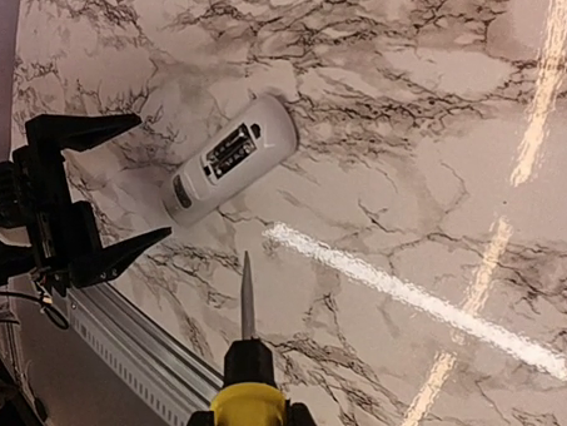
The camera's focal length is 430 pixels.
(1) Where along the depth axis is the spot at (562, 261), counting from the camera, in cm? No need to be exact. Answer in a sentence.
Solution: In camera coordinates, the spot at (562, 261) has a depth of 20 centimetres.
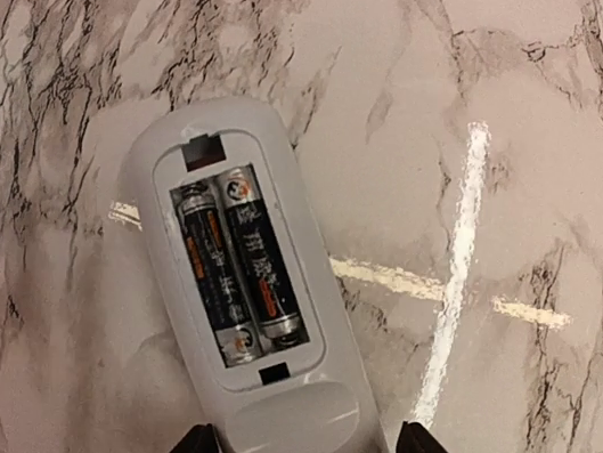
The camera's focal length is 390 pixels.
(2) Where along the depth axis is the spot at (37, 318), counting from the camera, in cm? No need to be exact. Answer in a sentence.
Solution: In camera coordinates, the spot at (37, 318) has a depth of 10 centimetres.
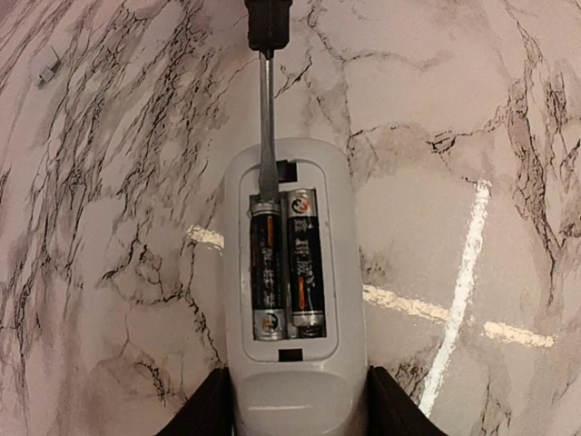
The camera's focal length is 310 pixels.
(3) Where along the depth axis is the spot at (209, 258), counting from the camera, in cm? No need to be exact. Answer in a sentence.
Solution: In camera coordinates, the spot at (209, 258) has a depth of 11 centimetres.
